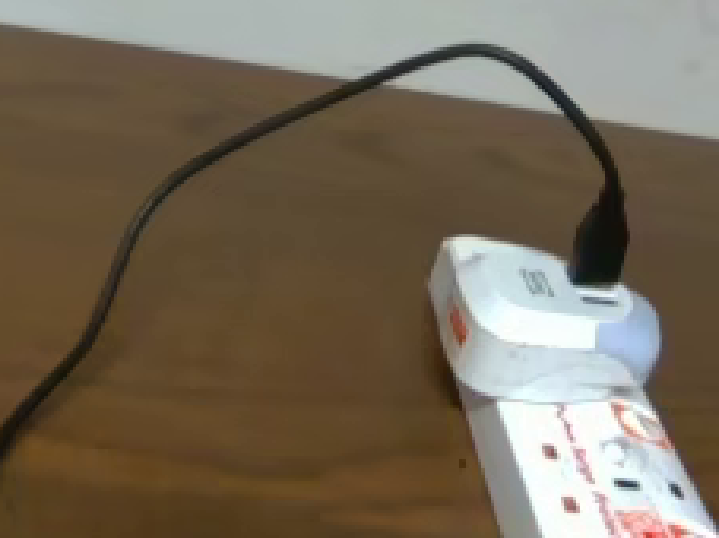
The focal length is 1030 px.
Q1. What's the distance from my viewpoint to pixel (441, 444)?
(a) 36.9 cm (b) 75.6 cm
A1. a

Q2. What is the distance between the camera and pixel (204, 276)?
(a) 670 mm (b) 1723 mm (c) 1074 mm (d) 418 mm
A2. d

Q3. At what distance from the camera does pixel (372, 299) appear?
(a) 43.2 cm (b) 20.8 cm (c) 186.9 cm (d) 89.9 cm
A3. a

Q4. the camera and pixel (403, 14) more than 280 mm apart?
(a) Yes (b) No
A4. a

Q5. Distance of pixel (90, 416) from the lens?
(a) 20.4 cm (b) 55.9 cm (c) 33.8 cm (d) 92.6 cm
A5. c

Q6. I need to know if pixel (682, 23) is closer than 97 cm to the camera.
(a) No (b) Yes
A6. b

